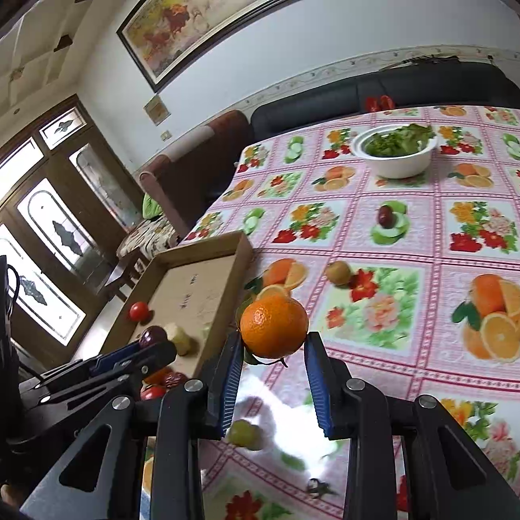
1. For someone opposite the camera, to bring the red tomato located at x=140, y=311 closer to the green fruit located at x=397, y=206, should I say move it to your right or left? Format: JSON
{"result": "left"}
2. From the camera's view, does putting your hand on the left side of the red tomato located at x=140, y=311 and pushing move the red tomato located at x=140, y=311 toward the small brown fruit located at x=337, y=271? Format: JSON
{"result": "yes"}
